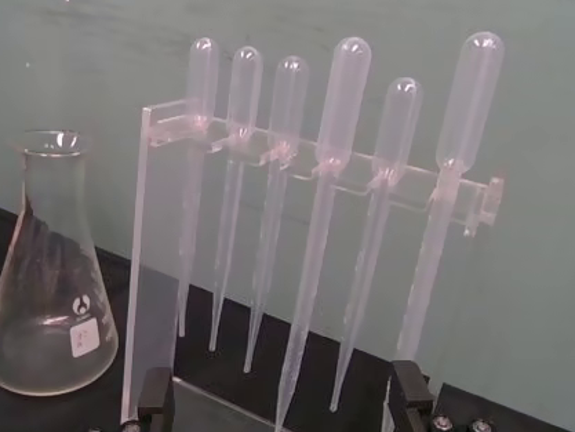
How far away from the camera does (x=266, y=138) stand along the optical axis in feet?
0.794

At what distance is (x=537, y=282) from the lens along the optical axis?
1.996ft

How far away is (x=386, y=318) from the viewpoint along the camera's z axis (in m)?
0.678

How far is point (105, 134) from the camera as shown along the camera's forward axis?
31.28 inches

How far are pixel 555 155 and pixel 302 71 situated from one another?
0.434 m

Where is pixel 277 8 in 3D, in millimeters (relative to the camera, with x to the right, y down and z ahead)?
(-12, -245, 631)

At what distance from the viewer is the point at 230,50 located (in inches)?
26.43

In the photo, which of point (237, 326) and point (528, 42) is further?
point (528, 42)

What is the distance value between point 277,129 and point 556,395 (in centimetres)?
56.4

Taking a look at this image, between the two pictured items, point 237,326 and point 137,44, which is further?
point 137,44

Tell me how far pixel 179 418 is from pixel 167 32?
20.94 inches

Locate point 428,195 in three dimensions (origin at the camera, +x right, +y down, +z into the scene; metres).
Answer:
(0.056, -0.008, 0.221)

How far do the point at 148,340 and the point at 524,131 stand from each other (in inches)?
17.50

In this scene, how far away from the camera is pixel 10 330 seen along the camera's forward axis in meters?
0.312

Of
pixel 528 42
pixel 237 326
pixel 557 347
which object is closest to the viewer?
pixel 237 326

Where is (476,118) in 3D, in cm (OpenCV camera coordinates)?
(7.0, -3.7, 20.4)

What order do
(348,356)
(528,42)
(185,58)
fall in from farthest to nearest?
(185,58) → (528,42) → (348,356)

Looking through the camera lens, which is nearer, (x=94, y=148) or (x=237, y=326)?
(x=237, y=326)

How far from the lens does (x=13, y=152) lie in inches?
35.04

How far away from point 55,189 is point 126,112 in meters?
0.502

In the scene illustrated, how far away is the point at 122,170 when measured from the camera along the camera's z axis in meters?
0.804

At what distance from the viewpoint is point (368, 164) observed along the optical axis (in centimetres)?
22.5

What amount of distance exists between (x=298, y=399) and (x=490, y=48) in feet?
0.828
